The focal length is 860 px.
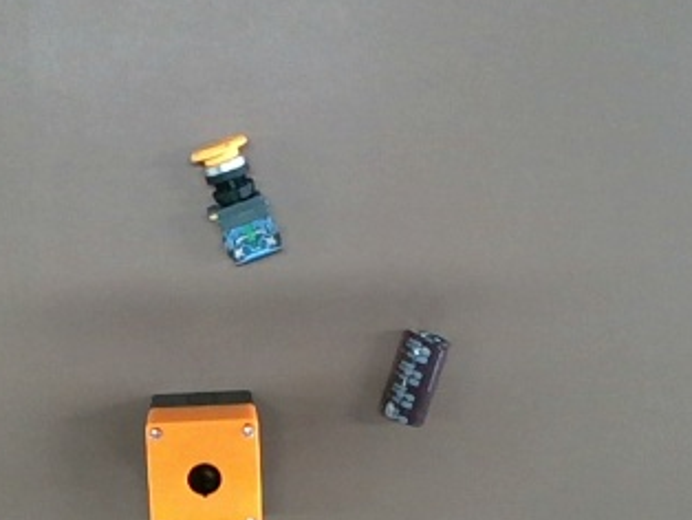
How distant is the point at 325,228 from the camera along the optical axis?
58.6 centimetres

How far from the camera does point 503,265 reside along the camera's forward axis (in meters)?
0.611

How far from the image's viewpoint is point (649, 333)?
0.637 meters

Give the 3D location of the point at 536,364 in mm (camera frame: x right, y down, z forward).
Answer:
(132, 74, 627)

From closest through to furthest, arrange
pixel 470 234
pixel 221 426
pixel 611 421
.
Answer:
1. pixel 221 426
2. pixel 470 234
3. pixel 611 421

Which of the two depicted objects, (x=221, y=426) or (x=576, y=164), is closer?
(x=221, y=426)

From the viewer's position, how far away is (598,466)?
647 mm

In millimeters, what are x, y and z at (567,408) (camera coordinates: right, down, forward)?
(155, 106, 636)

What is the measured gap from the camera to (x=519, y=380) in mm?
627

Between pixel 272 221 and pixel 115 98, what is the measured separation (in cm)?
13.2

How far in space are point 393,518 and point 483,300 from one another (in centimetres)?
17.1

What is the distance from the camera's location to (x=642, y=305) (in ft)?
2.075

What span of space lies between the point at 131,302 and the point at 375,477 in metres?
0.215

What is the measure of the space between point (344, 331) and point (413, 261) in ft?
0.222

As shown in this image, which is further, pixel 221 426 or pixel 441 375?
pixel 441 375

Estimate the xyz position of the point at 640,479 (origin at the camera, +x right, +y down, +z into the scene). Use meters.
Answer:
(0.211, 0.160, 0.654)

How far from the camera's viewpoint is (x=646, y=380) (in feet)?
2.107

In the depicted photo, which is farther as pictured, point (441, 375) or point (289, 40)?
point (441, 375)

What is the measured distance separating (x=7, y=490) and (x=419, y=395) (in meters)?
0.297

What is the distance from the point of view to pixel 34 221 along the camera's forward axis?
55.3 cm

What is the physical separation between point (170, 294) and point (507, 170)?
0.803 feet

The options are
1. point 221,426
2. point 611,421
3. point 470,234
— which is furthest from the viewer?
point 611,421

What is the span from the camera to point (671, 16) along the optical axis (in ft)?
1.976
